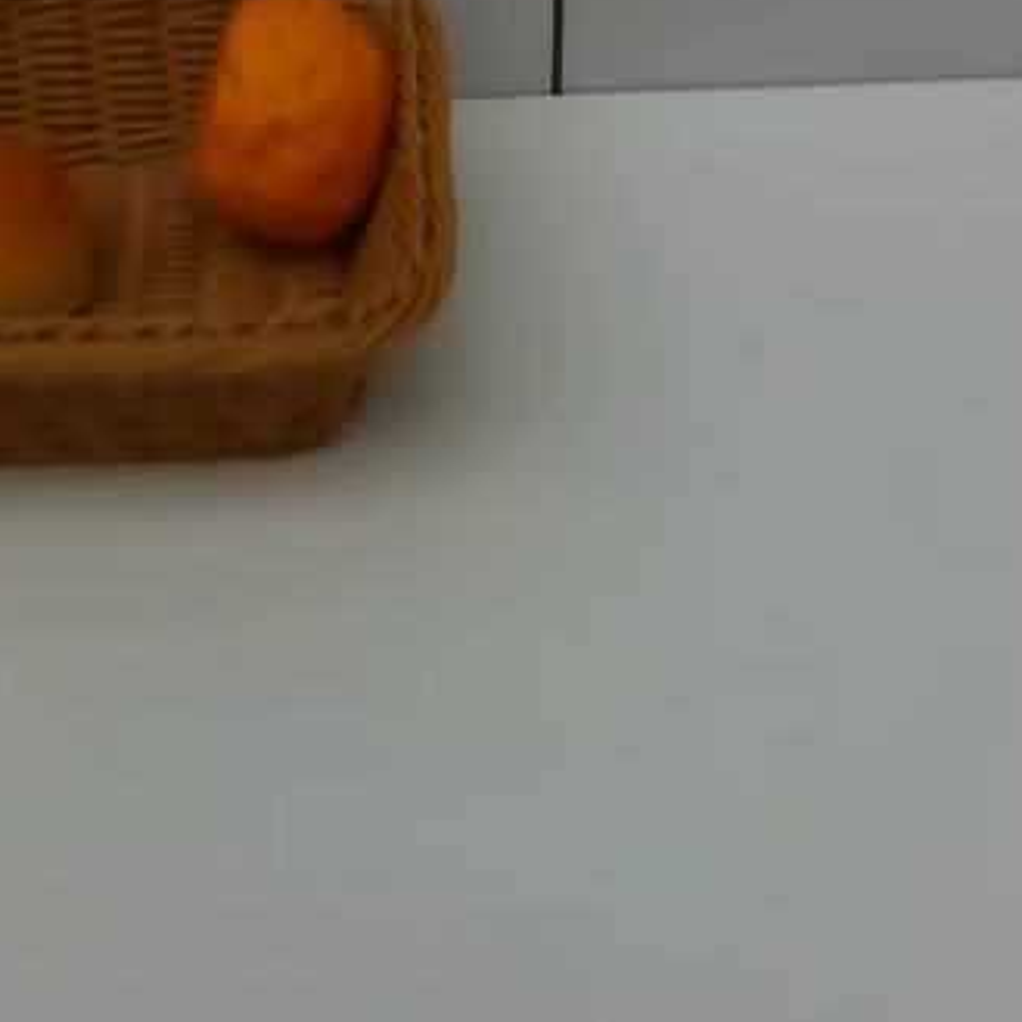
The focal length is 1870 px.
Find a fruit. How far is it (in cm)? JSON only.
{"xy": [302, 85], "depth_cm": 54.4}
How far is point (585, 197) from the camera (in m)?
0.631
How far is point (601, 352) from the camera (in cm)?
57.6
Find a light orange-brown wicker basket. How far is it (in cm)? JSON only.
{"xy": [219, 346], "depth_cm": 48.0}
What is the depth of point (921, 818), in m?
0.450
